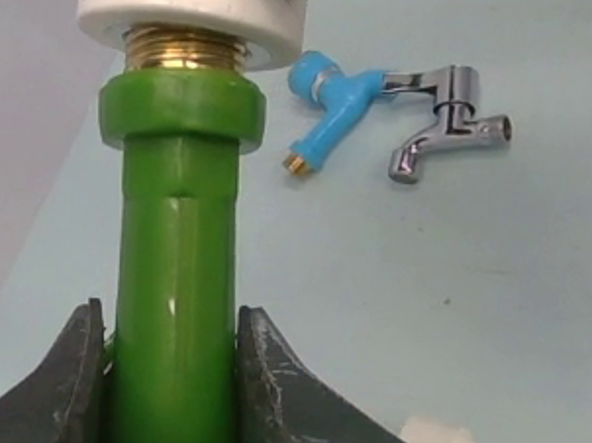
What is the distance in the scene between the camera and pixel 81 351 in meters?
0.117

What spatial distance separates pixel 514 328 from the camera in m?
0.475

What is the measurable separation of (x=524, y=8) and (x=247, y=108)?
1.633ft

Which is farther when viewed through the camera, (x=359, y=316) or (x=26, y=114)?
(x=26, y=114)

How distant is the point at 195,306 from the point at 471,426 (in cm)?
37.7

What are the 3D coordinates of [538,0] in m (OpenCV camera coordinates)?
(0.170, -0.157, 0.572)

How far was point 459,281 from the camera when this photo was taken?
0.507 metres

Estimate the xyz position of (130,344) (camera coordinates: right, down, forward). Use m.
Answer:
(-0.026, 0.019, 0.118)

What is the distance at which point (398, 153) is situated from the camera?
0.552 m

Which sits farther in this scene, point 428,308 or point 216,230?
point 428,308

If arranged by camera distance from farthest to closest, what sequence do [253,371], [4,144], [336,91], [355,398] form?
[4,144], [336,91], [355,398], [253,371]

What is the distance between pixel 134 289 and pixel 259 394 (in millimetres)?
27

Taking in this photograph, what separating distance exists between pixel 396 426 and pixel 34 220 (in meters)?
0.455

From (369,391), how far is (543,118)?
0.211 metres

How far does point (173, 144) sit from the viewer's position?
12.2cm

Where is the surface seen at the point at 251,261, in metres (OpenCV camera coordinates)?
(-0.036, 0.031, 0.599)

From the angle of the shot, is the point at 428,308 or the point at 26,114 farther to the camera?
the point at 26,114

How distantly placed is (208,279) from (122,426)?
26mm

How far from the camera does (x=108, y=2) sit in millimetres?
116

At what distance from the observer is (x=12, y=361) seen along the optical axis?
27.19 inches

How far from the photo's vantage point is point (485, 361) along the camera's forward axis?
0.475 meters

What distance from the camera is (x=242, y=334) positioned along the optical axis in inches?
5.34

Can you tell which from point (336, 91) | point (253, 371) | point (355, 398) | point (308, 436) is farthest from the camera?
point (336, 91)
